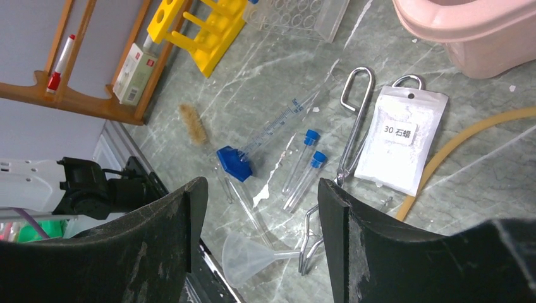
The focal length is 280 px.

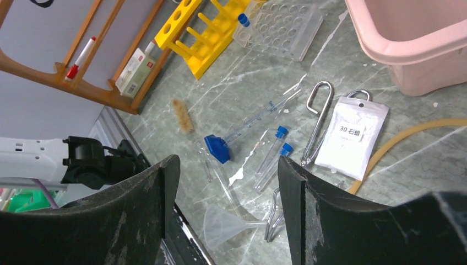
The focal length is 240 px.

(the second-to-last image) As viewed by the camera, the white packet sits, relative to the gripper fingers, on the right.
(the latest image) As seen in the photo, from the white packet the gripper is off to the left.
